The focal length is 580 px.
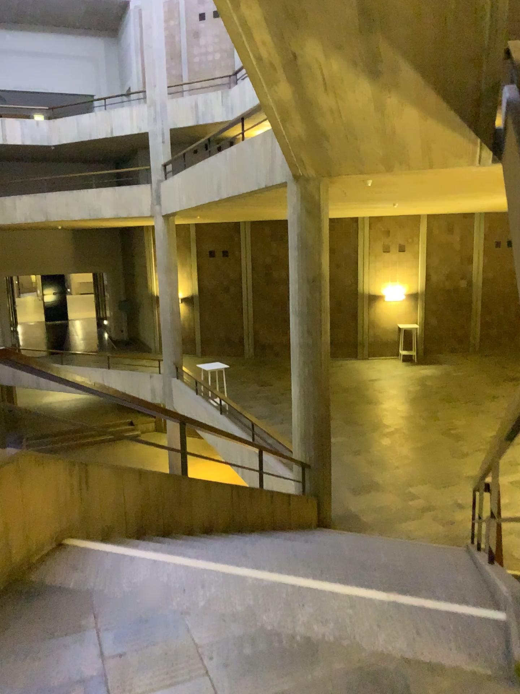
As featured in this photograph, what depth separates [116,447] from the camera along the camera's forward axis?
331 centimetres

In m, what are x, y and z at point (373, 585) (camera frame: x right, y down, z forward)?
(0.46, 0.98, 2.30)

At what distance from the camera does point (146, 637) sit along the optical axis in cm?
201

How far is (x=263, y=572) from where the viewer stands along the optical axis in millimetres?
2412

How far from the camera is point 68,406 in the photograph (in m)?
2.91

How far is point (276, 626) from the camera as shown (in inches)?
80.7

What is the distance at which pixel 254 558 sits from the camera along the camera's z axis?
279cm

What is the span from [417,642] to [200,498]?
2509 mm

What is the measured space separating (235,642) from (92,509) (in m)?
1.27

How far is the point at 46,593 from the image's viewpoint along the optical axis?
7.50 feet

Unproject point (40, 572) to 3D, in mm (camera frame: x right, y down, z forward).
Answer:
(-924, 984, 2439)

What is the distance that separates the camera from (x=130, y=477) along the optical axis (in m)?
3.34

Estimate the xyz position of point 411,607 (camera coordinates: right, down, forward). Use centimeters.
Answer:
(57, 100, 214)

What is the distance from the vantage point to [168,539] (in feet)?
10.6
